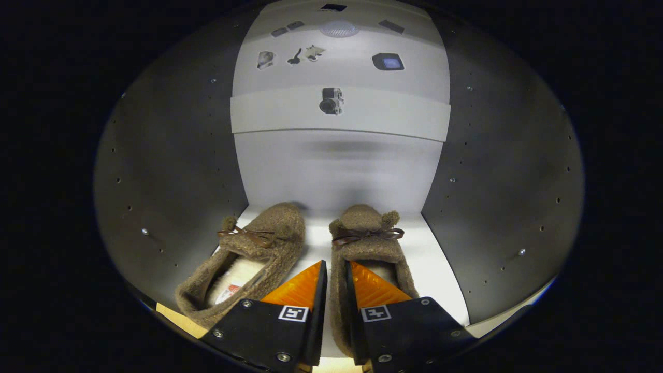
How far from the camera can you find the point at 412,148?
0.23 meters

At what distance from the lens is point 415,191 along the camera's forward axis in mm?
268

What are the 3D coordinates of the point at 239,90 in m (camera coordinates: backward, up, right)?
(-0.181, 0.181, -0.149)

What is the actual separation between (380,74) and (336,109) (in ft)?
0.29

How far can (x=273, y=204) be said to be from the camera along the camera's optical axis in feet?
0.96

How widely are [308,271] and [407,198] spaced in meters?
0.22

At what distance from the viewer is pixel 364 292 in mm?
87

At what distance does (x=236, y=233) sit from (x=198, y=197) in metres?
0.09

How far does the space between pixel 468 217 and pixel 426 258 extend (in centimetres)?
8.7

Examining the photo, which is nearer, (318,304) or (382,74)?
(318,304)

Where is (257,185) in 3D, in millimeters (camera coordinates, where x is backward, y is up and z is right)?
(-272, 15, -137)

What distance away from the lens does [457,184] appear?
186 mm

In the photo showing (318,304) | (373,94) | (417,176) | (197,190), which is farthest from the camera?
(417,176)

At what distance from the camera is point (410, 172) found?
0.25m

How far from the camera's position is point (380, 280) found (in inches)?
4.00

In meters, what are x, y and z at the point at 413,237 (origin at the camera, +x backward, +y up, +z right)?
(-0.238, -0.078, 0.120)

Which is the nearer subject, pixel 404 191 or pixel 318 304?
pixel 318 304

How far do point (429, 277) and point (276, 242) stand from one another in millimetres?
189

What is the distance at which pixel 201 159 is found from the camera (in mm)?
161

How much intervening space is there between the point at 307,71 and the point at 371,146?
0.514 ft

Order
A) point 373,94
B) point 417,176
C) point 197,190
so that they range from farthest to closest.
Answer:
point 417,176 > point 373,94 > point 197,190

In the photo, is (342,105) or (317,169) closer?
(342,105)

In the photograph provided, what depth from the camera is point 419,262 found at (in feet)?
0.63
